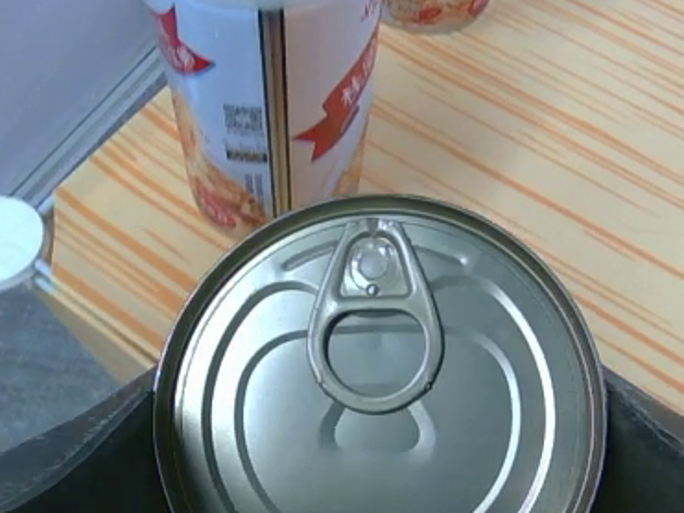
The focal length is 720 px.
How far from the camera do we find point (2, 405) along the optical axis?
573 millimetres

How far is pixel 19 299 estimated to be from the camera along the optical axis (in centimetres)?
61.8

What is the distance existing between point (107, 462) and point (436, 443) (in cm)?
4.8

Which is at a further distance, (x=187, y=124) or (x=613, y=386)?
(x=187, y=124)

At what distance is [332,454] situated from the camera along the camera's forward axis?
0.364 ft

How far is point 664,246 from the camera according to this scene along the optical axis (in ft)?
0.860

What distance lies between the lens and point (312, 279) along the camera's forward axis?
119 millimetres

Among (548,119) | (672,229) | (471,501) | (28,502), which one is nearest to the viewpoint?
(28,502)

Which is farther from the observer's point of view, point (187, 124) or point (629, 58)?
point (629, 58)

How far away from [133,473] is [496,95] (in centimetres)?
23.8

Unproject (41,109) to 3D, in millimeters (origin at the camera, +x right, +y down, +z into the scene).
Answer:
(-289, -141, 722)

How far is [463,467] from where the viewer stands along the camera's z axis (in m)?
0.108

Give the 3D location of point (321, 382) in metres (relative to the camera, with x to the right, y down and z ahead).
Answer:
(-0.003, 0.020, 0.113)

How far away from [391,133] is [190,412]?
0.640ft

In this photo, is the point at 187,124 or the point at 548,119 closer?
the point at 187,124

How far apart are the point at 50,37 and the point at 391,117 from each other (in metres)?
0.512

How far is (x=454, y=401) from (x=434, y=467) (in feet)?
0.035

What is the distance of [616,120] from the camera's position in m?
0.292

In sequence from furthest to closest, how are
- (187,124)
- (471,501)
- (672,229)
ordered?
(672,229) > (187,124) > (471,501)

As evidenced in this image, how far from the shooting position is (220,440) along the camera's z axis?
11.4cm

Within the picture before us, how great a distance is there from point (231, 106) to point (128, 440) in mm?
114

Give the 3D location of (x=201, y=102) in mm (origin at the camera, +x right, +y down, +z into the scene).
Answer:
(-38, -42, 201)

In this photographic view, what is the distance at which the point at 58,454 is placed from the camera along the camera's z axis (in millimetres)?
94
